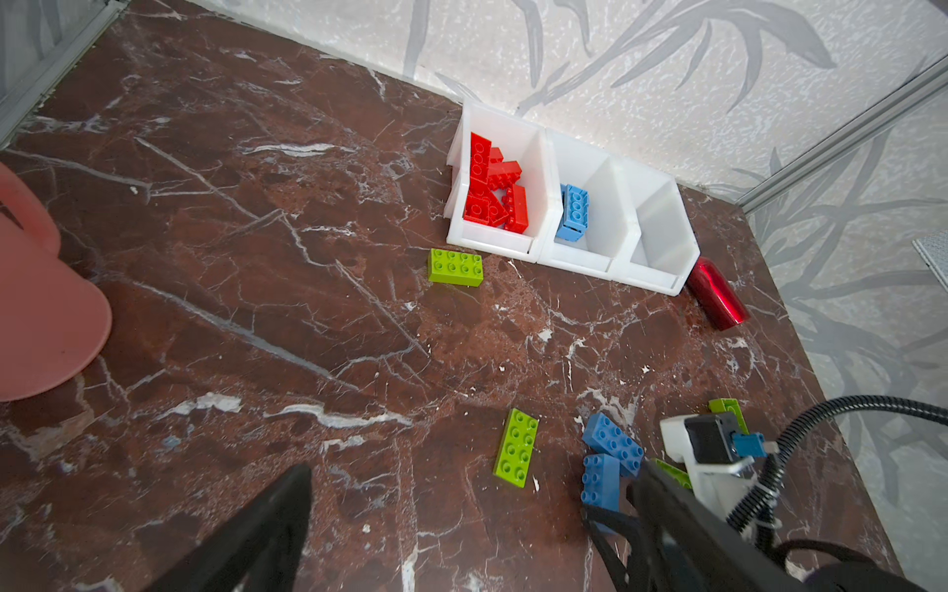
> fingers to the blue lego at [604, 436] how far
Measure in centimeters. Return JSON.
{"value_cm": 32.2}
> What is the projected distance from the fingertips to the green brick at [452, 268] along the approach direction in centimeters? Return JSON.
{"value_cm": 29.7}
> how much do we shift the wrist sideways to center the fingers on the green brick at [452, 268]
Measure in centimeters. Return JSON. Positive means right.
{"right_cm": -1.9}
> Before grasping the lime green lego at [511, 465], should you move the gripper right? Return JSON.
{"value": true}
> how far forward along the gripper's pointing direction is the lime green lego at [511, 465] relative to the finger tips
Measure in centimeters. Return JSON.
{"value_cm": 16.1}
